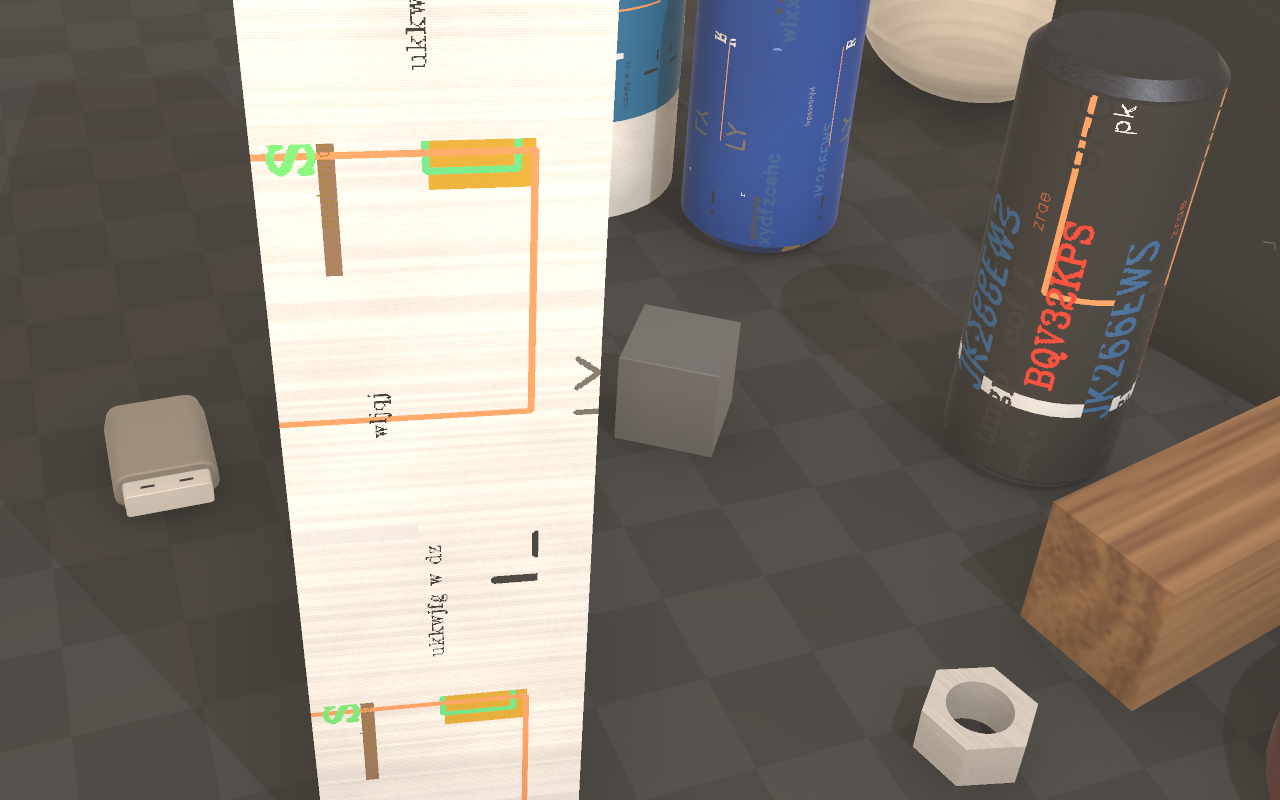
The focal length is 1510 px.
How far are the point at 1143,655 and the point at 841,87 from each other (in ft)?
0.767

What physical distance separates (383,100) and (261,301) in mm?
298

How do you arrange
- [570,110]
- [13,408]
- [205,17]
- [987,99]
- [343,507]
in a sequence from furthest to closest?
[205,17] → [987,99] → [13,408] → [343,507] → [570,110]

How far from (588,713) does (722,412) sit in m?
0.123

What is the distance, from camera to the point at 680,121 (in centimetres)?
64.6

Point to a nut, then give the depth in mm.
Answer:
(985, 707), 380 mm

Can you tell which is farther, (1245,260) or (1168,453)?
(1245,260)

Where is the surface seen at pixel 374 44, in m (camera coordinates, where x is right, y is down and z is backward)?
(-0.040, -0.054, -0.227)

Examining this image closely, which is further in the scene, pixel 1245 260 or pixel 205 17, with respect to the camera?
pixel 205 17

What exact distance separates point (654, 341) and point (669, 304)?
0.248 feet

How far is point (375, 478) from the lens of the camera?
278 mm

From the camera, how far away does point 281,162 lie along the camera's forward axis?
0.776 feet

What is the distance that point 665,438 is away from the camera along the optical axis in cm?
46.2

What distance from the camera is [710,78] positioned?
52.7 centimetres

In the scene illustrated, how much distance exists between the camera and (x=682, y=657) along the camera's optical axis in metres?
0.395

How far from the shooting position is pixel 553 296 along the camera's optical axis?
26.0 cm

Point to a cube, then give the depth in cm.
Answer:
(676,380), 44.9 cm

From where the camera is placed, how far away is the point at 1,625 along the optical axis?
390mm

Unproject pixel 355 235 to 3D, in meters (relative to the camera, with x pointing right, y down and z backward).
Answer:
(-0.047, -0.027, -0.246)
